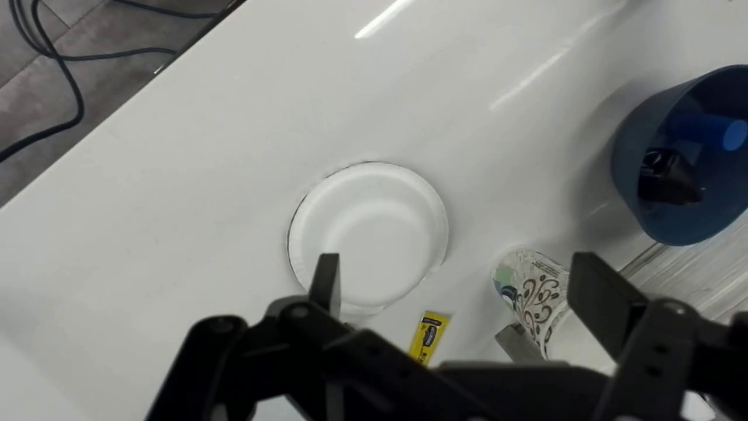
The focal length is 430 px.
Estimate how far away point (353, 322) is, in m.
0.441
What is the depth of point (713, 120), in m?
0.421
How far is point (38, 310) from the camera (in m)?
0.352
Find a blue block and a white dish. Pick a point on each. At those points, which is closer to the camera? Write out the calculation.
Blue block: pixel (710, 132), depth ≈ 42.0 cm
White dish: pixel (380, 234), depth ≈ 36.6 cm
Comparison: 36.6 < 42.0
Closer: white dish
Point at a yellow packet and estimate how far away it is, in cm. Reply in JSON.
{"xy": [428, 335], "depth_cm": 46.6}
